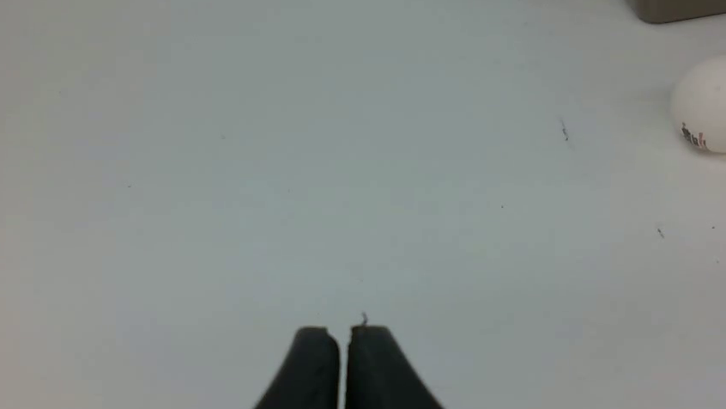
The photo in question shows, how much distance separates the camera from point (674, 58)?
0.38m

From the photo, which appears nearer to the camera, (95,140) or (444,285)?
(444,285)

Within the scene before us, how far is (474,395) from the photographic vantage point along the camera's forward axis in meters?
0.27

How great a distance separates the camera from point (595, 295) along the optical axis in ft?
0.95

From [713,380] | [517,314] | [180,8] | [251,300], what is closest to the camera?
[713,380]

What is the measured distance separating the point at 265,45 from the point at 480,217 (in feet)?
0.61

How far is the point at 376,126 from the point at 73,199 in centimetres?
15.0

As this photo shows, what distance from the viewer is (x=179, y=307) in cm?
30.9

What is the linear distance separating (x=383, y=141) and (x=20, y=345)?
7.10 inches

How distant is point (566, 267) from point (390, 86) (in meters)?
0.14

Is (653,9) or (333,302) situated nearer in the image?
(333,302)

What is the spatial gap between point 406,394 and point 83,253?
0.910 ft

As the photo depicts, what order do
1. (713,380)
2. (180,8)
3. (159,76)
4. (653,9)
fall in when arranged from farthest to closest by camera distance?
(180,8), (159,76), (653,9), (713,380)

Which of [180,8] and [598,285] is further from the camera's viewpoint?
[180,8]

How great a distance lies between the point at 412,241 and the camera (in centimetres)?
31.8

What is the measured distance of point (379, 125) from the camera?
37.6 cm

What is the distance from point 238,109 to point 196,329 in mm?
141

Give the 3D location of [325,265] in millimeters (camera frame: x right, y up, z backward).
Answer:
(-15, -25, -315)

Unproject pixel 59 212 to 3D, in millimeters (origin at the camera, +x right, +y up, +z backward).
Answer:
(-143, -4, -360)

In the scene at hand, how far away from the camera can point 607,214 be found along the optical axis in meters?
0.32

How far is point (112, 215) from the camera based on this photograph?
35.5 centimetres

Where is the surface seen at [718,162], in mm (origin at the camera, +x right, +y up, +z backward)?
(147, 17, -329)

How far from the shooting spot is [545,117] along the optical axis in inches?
14.34
